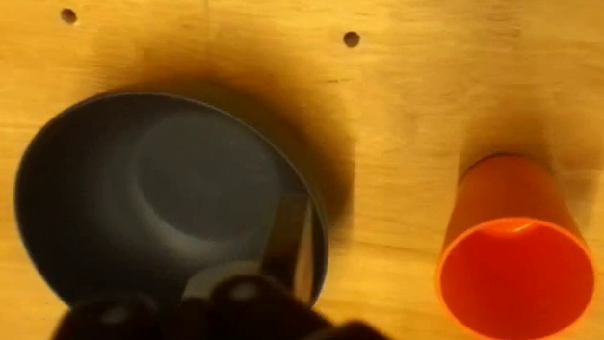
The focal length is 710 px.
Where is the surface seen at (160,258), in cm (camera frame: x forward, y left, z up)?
(46.5, 8.9, -5.6)

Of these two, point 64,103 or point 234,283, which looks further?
point 64,103

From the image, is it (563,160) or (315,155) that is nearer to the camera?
(563,160)

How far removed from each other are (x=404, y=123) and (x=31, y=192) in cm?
20.8

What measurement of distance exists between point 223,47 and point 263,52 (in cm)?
2.3

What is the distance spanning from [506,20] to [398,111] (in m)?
0.079

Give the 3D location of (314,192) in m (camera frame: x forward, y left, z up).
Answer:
(0.358, -0.007, -0.011)

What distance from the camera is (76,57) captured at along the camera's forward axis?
16.70 inches

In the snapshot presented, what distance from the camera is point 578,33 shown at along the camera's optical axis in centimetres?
35.6

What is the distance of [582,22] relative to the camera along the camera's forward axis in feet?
1.156

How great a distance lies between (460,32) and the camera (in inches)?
14.50

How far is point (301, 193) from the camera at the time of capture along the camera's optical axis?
16.82 inches

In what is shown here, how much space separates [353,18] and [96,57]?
0.502ft

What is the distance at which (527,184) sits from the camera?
0.357 metres

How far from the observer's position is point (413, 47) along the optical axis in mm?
378

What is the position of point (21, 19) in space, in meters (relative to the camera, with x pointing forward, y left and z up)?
(0.419, 0.159, 0.086)

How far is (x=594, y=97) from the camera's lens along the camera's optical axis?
371 millimetres

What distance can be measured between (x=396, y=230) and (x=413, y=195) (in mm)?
29

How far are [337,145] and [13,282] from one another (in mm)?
263

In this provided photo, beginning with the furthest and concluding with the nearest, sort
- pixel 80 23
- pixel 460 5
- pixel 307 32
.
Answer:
pixel 80 23, pixel 307 32, pixel 460 5

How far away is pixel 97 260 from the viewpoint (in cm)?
44.1

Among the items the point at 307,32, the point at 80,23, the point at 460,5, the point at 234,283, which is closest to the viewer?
the point at 234,283

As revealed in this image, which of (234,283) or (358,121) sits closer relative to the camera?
(234,283)
